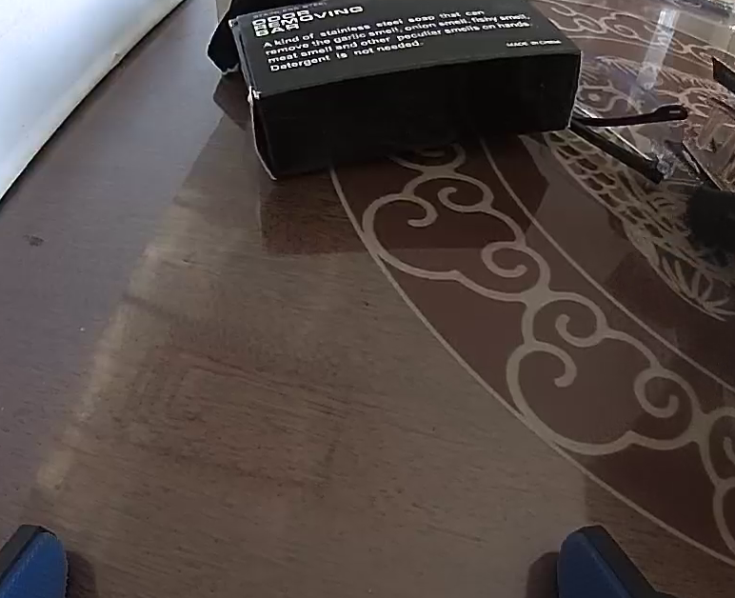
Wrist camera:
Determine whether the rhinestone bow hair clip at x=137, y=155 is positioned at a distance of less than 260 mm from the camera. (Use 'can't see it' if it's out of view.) can't see it
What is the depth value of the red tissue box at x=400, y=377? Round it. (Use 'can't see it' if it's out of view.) can't see it
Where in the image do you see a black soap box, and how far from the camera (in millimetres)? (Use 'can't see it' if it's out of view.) x=400, y=76, 160 mm
